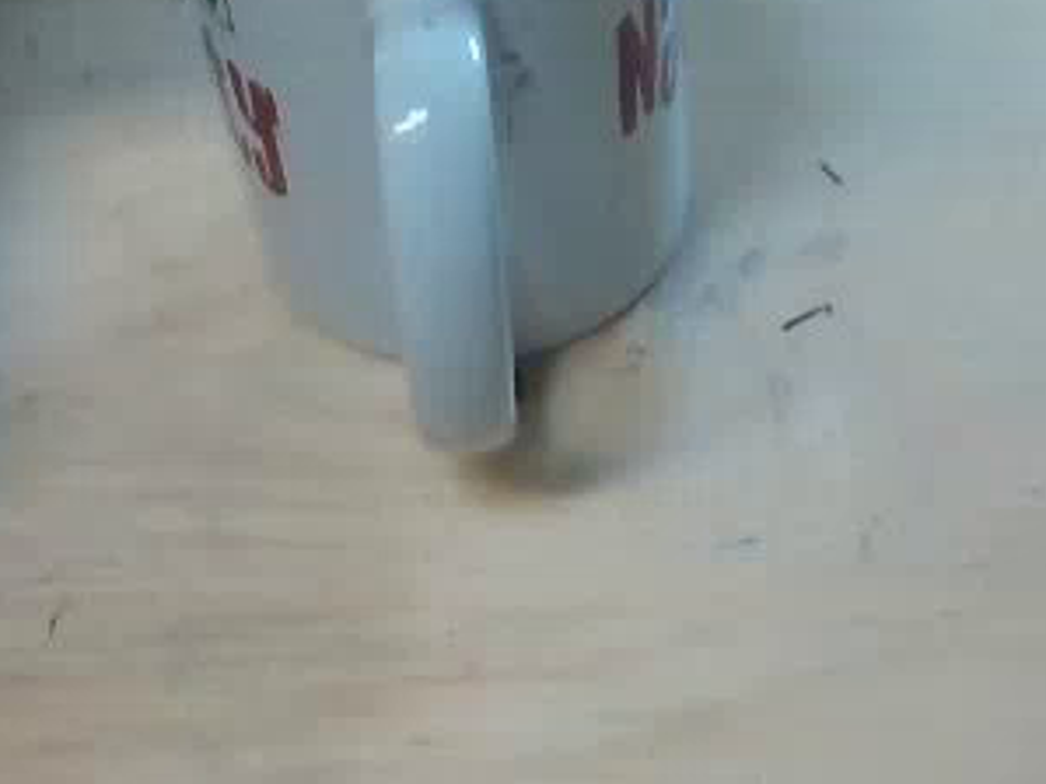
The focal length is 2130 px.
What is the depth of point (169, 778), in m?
0.335
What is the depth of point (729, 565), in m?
0.348
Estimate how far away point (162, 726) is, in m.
0.341
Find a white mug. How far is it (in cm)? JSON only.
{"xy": [435, 12], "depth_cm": 30.5}
